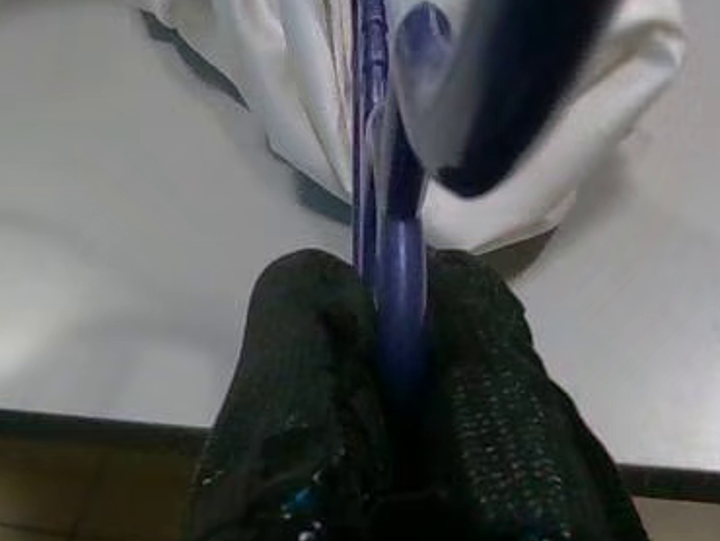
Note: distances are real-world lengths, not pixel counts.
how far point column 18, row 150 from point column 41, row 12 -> approximately 11.1 centimeters
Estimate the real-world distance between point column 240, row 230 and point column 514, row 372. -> approximately 20.4 centimeters
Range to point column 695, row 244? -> approximately 25.0 centimeters
